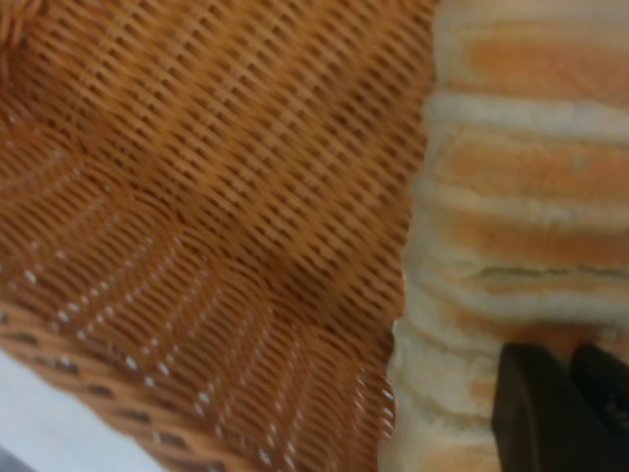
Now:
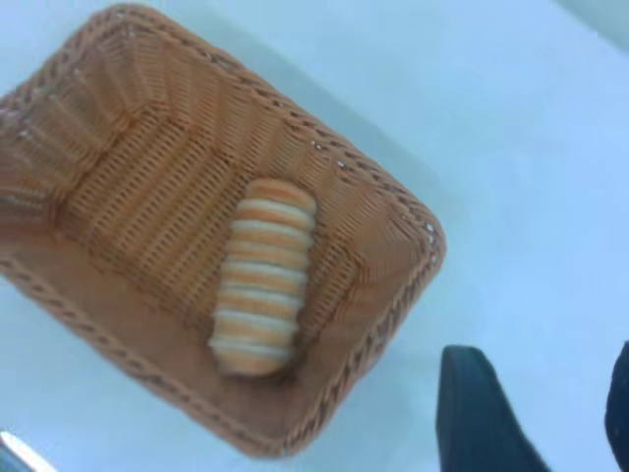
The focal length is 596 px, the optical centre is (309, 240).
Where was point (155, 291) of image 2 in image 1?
[206, 220]
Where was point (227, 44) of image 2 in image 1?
out of view
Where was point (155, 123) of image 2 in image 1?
out of view
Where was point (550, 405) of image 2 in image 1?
out of view
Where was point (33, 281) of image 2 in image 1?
out of view
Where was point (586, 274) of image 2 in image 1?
out of view
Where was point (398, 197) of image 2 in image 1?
out of view
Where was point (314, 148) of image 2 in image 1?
out of view
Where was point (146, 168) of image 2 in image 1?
out of view
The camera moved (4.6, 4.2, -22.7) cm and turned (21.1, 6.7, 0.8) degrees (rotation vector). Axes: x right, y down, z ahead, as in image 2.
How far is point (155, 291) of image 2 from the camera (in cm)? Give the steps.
Same point in image 1: (206, 220)
Lens distortion: small
With the camera's turn undone = (206, 220) rotated by (-21.1, -6.7, -0.8) degrees = (124, 452)
Shift in y = 452 - 291 = 161 px
Pixels from centre = 452 - 240 = 212 px
Depth = (focal length × move down - pixels from centre × move ahead) / shift = (596 × 4.2 - 212 × (-22.7)) / 161 = (2503.2 - (-4812.4)) / 161 = 7315.6 / 161 = 45.4 cm
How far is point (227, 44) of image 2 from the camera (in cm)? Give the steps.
Same point in image 1: out of view, so can't triangulate
Estimated depth ≈ 50.6 cm
